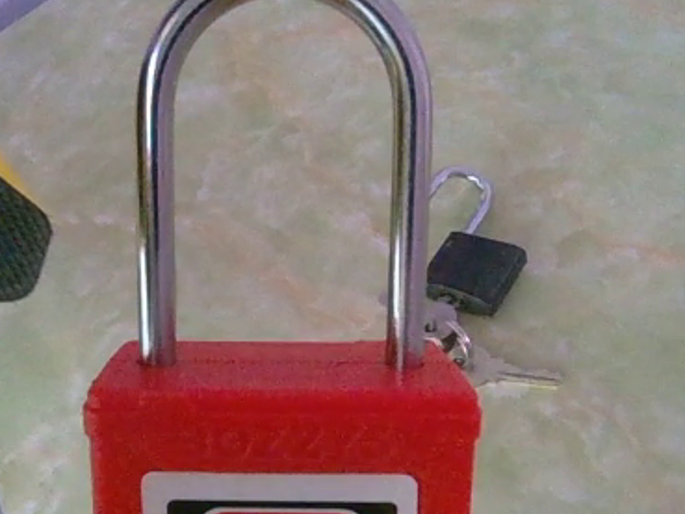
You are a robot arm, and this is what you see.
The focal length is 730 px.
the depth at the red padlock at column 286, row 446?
2.7 inches.
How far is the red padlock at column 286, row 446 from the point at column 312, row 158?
11.7 inches.
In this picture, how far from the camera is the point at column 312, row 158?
14.1 inches.
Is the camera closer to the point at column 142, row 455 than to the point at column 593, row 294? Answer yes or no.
Yes.
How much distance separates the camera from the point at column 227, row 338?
11.8 inches.
